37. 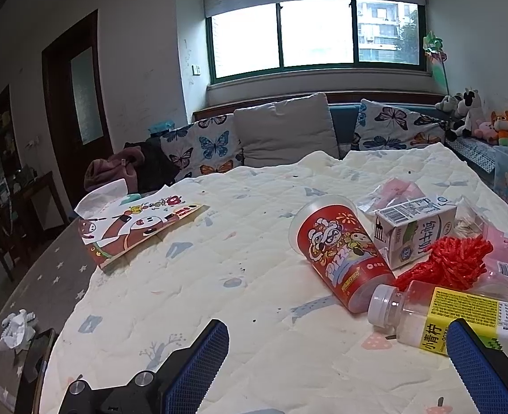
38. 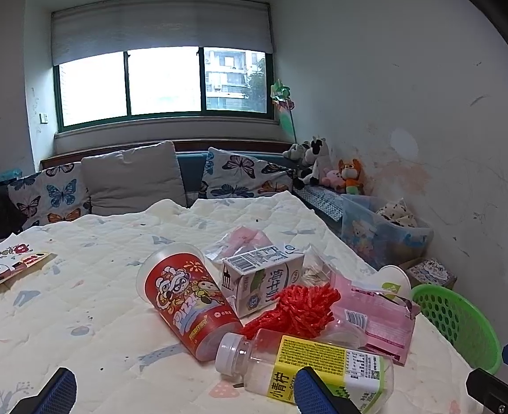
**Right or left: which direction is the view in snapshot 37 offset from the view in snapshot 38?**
left

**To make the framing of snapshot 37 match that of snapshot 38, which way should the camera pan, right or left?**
right

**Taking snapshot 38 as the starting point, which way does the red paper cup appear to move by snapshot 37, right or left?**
right

